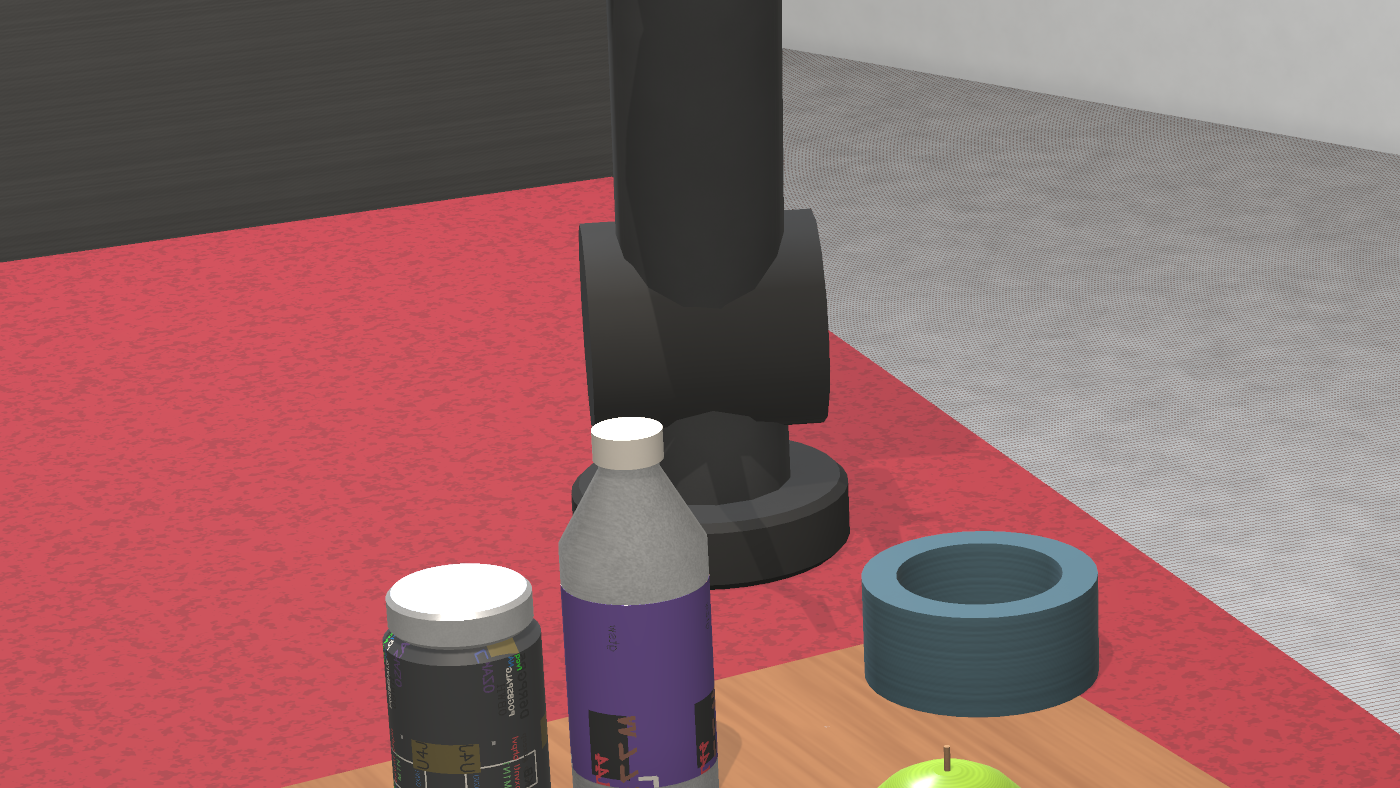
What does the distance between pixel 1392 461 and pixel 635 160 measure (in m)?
2.535

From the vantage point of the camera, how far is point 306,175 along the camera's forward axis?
245.8 cm

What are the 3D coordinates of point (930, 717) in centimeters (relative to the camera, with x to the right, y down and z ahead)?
(10.3, 14.5, 163.5)

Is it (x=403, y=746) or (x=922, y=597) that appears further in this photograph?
(x=922, y=597)

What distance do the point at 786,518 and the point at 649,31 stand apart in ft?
0.853

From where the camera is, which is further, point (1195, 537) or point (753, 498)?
point (1195, 537)

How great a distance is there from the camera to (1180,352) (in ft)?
14.875

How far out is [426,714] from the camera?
4.719ft

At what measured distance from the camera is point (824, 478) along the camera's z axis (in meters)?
1.837

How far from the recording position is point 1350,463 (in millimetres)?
4129

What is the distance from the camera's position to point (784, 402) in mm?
1791

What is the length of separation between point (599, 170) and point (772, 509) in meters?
0.771

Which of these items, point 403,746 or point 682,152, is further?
point 682,152

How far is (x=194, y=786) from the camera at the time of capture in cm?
160.2

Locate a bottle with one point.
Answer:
(637, 622)

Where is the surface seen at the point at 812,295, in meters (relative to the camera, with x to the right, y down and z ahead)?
(0.055, -0.048, 1.771)

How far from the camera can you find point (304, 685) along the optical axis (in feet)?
5.591

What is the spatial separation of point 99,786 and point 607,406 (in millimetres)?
325
